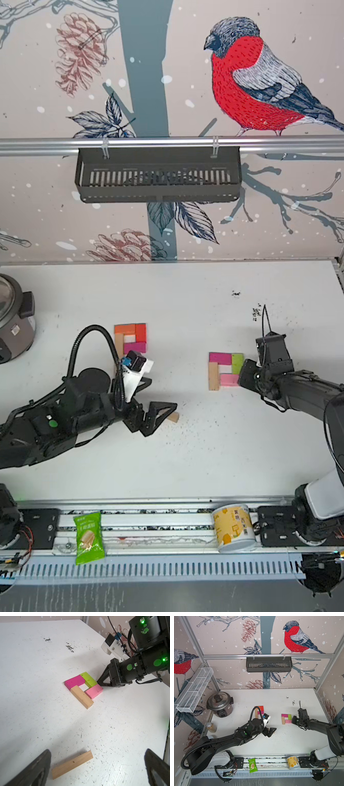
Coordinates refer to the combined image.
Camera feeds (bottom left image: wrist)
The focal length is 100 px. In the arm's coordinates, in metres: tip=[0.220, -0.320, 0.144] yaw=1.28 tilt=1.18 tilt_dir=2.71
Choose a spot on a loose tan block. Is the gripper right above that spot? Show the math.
Loose tan block: at (72, 764)
Where the gripper would land: (78, 766)
Error right in the image ≈ -0.012 m
Error up in the image ≈ 0.003 m
Image right, in the arm's axes = (cos(yaw), sin(yaw)) = (cos(1.28), sin(1.28)) = (0.287, 0.958)
Image up, in the arm's axes = (-sin(yaw), cos(yaw)) = (-0.958, 0.287)
Move = error right × image right + error up × image up = -0.012 × (0.287, 0.958) + 0.003 × (-0.958, 0.287) = (-0.006, -0.011) m
New position = tip + move = (0.220, -0.320) + (-0.006, -0.011) = (0.214, -0.331) m
Length of the move = √((-0.006)² + (-0.011)²) = 0.013 m
Lined up (within 0.02 m)? 0.013 < 0.02, so yes
